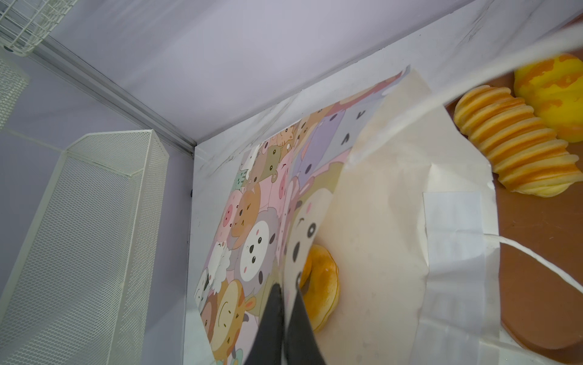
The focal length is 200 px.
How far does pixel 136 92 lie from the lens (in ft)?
1.458

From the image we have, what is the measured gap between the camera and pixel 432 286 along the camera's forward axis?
0.205m

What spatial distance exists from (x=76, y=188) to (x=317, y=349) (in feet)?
1.353

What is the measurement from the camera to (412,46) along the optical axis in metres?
0.380

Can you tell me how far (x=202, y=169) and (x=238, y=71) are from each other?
233 mm

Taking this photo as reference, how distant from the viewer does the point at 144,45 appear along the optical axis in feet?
1.221

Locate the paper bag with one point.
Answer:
(378, 221)

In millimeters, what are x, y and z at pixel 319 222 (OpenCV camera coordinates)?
(12, 14, 72)

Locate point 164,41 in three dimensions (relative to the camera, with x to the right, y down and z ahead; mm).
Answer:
(-220, -233, 371)

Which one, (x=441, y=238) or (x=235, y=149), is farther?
(x=235, y=149)

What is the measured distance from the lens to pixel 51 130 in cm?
32.7

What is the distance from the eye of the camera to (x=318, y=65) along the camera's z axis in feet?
1.478

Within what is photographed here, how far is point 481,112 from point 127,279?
45.1cm

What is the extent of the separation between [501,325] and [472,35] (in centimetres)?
39.5

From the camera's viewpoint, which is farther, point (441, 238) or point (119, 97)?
point (119, 97)

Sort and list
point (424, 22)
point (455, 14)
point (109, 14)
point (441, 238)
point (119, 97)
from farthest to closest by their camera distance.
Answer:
point (119, 97), point (424, 22), point (455, 14), point (109, 14), point (441, 238)

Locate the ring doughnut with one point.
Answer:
[318, 284]

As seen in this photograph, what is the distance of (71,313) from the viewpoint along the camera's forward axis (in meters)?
0.267

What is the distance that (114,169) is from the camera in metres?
0.362
